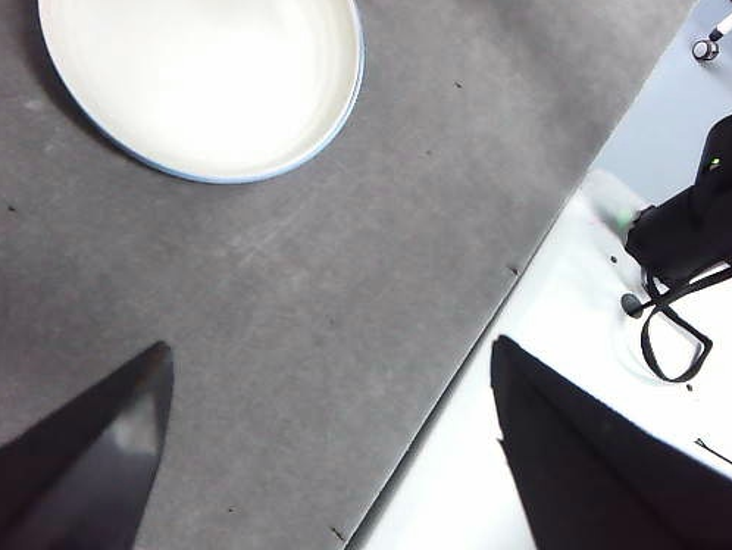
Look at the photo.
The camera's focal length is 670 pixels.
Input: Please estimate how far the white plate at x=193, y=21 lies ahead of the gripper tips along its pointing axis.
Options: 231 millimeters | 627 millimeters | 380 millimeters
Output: 380 millimeters
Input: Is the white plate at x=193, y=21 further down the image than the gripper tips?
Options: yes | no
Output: no
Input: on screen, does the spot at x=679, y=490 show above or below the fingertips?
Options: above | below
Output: below
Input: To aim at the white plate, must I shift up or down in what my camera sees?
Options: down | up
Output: up
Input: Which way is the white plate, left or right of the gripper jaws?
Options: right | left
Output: left
